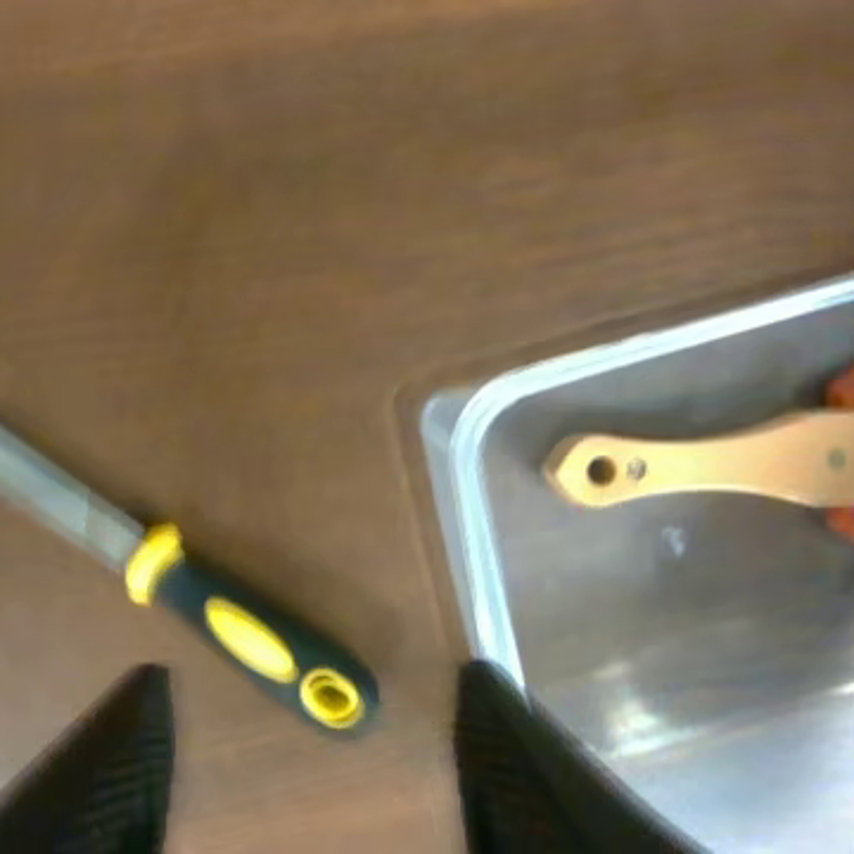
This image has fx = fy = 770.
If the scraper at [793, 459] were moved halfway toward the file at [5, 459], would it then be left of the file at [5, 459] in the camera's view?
no
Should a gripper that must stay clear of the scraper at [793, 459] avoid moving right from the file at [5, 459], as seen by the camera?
yes
